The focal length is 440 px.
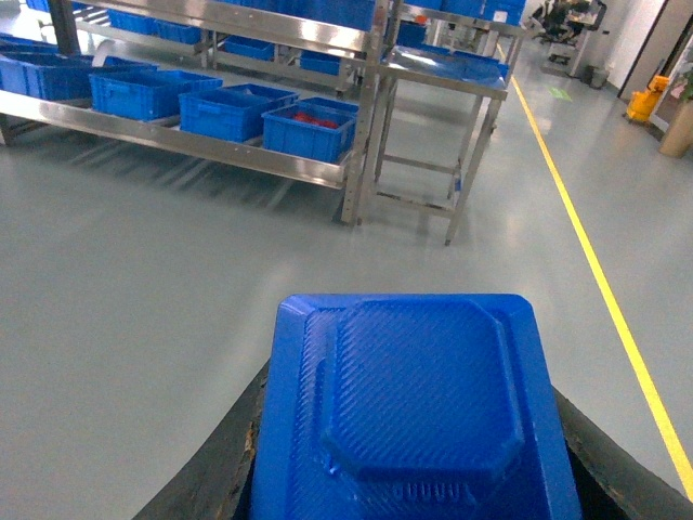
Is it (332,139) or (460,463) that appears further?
(332,139)

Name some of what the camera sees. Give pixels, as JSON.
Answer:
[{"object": "bottom shelf", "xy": [217, 152]}]

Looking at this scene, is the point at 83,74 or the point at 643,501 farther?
the point at 83,74

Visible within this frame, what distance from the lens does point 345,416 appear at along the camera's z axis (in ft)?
0.210

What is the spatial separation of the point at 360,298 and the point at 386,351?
0.012 m

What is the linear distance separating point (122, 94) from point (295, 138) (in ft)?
2.756

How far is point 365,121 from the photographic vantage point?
190.6 centimetres

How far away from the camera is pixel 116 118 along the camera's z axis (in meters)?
1.982

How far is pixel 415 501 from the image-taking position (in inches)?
2.37

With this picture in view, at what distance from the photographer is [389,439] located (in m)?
0.063

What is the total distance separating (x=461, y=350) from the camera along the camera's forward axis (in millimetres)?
69

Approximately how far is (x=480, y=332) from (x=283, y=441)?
0.035 meters

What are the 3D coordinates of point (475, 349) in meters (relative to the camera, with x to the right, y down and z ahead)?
(0.019, 0.012, 0.069)

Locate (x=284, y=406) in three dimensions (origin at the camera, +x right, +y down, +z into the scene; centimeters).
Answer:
(-1.1, 2.1, 6.7)

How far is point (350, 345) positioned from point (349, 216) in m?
2.144

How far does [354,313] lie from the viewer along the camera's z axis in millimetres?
72

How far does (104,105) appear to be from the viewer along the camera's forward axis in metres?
2.027

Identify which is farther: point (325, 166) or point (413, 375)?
point (325, 166)
